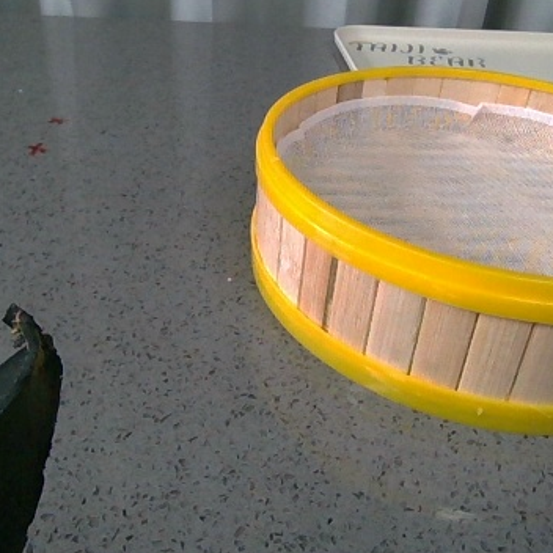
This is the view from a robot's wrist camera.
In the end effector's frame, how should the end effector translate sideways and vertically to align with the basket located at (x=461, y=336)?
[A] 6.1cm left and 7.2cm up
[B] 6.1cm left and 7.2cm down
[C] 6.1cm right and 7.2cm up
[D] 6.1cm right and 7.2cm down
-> [D]
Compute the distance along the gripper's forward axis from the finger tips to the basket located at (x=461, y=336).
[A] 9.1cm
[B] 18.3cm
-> [A]
